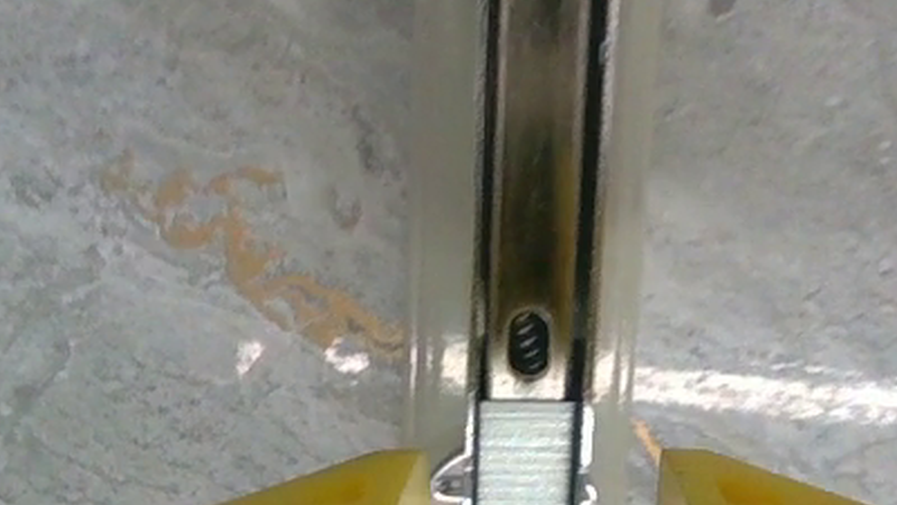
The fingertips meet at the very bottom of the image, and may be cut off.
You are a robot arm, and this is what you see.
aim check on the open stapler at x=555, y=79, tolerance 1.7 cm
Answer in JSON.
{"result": false}

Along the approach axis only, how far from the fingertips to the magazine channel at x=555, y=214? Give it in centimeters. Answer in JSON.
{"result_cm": 1.9}

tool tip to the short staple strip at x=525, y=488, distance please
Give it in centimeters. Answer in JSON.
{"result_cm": 1.4}

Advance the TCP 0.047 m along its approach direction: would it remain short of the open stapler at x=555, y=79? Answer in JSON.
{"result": false}

